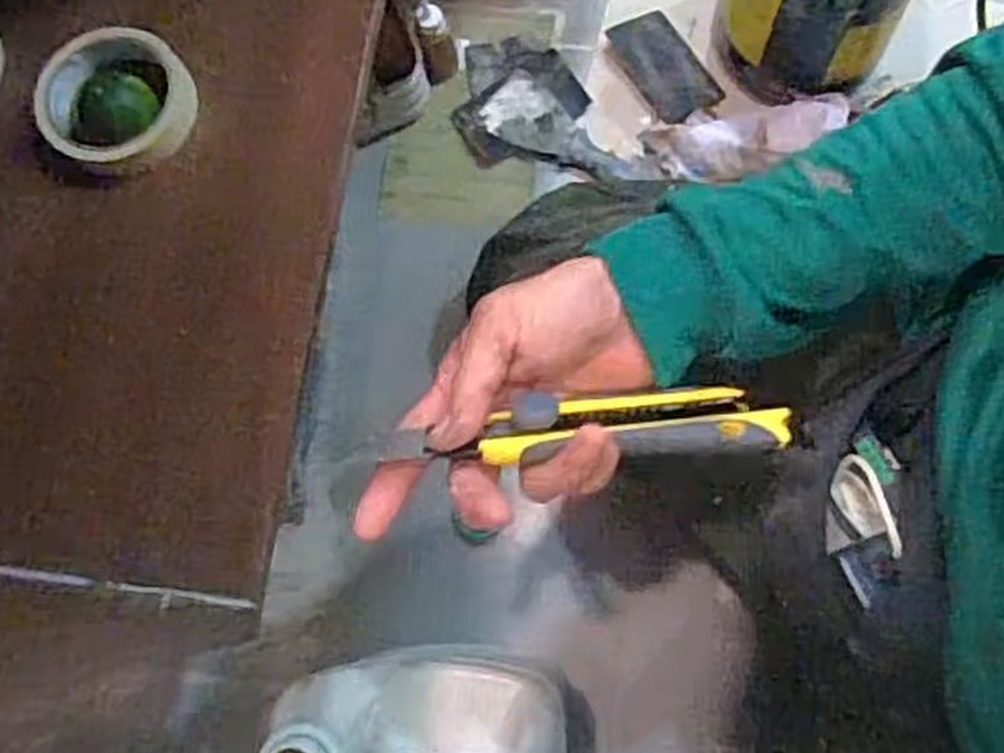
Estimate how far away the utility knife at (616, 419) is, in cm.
41.9
